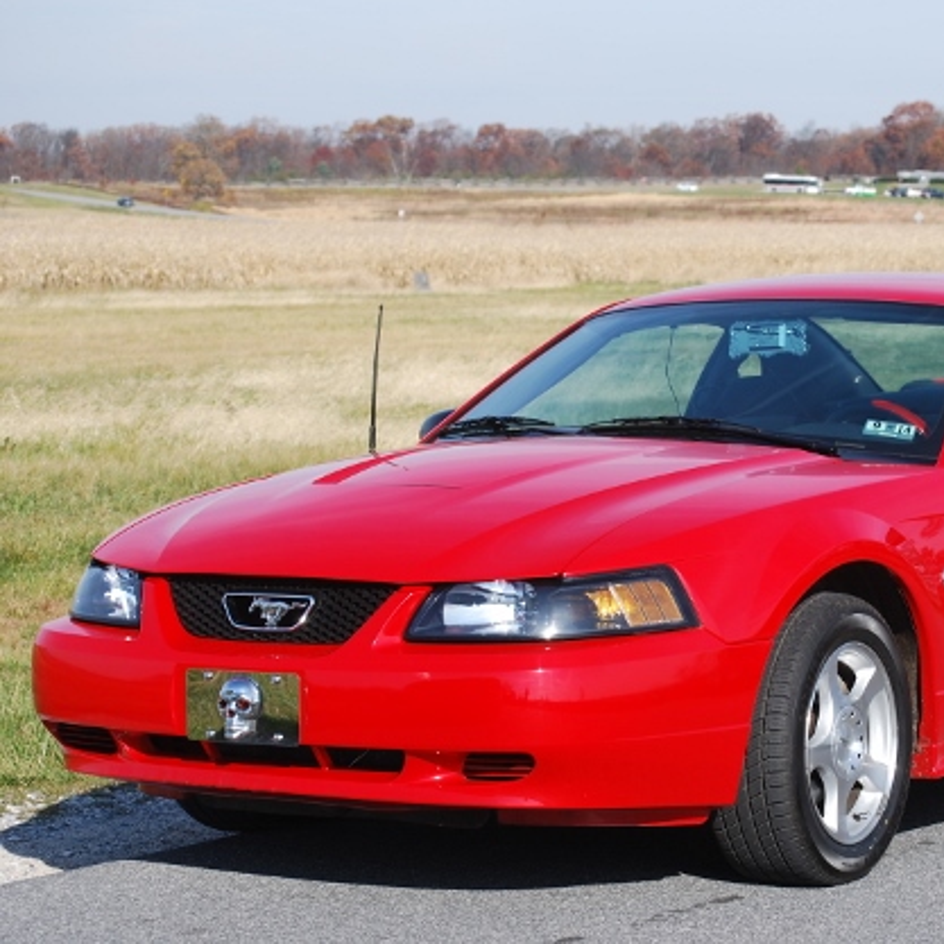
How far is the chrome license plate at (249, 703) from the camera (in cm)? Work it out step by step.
Endpoints: (186, 705), (300, 710)
Actual size ≈ 23.6 cm
Apparent size = √((300 - 186)² + (710 - 705)²) = 114 px
Focal length ≈ 3310 px
Distance = focal length × actual size / apparent size = 3310 × 23.6 / 114 = 685.2 cm
